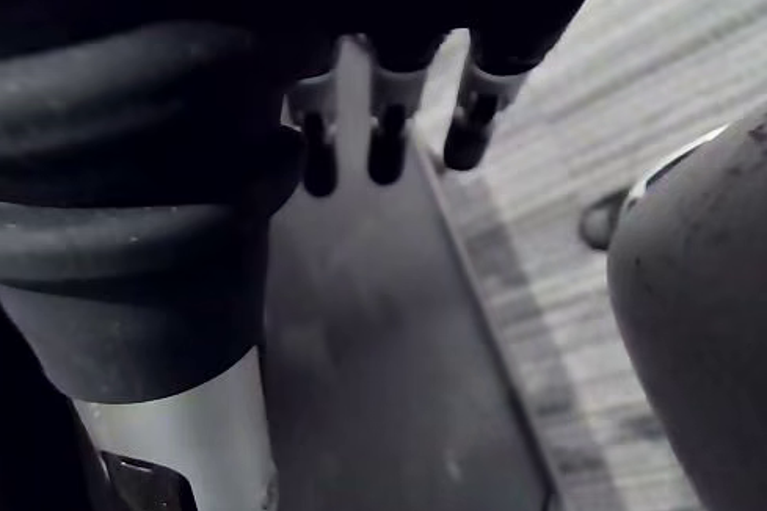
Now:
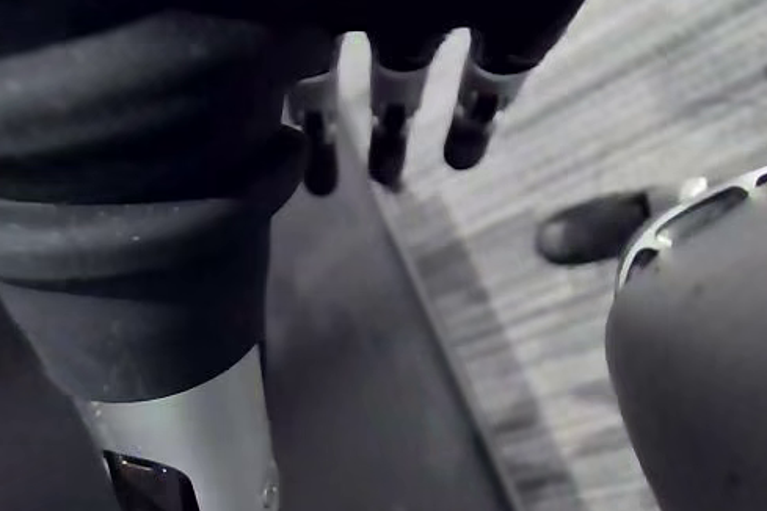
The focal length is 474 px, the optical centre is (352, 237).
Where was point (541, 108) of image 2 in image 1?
[590, 93]
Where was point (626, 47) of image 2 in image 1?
[682, 31]
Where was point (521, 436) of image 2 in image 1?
[558, 421]
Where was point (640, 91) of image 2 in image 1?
[694, 75]
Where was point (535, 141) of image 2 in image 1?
[583, 125]
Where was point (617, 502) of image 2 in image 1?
[651, 492]
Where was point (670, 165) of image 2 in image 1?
hidden
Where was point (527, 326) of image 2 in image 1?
[567, 311]
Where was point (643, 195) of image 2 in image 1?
hidden
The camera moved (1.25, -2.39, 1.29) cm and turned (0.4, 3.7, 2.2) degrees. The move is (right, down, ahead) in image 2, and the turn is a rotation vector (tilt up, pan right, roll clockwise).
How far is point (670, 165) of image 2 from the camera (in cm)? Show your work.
In image 1: hidden, so can't triangulate
Depth by eye: about 49.9 cm
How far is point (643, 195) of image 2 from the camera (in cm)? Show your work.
In image 1: hidden, so can't triangulate
Depth by eye: about 51.0 cm
